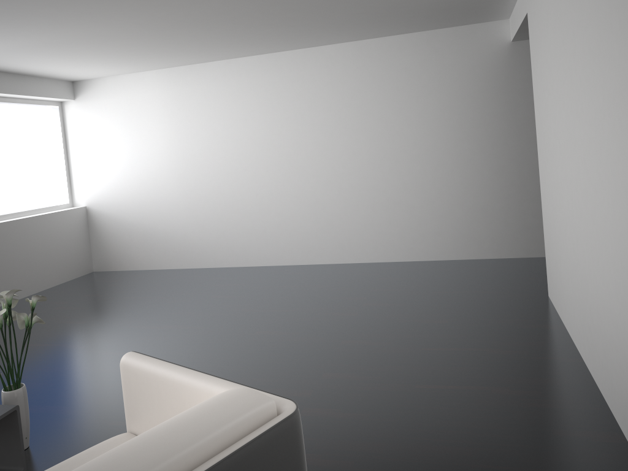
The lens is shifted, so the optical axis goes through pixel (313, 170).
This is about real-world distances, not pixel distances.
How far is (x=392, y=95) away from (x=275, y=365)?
11.3ft

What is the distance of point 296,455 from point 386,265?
4.60m

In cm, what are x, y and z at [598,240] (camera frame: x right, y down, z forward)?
(133, 32, 252)

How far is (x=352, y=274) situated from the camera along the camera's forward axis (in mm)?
5663

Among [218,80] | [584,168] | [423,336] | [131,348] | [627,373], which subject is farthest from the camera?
[218,80]

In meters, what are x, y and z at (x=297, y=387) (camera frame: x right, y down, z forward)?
(-0.10, 1.24, 3.10)

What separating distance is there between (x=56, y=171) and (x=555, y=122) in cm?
623

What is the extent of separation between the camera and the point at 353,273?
5.71 meters

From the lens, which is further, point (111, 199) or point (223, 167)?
point (111, 199)

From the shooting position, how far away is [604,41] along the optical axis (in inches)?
84.7

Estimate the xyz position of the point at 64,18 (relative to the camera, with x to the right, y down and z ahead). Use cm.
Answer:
(-189, -115, 408)

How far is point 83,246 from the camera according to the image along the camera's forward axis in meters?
6.96

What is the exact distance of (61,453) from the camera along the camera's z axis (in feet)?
8.56

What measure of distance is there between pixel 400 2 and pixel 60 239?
4889 mm

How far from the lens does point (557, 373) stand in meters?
2.97

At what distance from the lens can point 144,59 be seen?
5942 millimetres

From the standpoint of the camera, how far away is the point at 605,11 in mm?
2100

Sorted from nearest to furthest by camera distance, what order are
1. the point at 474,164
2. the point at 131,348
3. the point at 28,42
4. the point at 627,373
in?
the point at 627,373
the point at 131,348
the point at 28,42
the point at 474,164

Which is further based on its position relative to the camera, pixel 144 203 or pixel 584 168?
pixel 144 203

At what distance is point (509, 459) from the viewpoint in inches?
88.1

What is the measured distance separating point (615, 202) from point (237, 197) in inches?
190

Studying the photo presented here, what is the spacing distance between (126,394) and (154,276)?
184 inches

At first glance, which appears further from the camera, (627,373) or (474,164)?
(474,164)
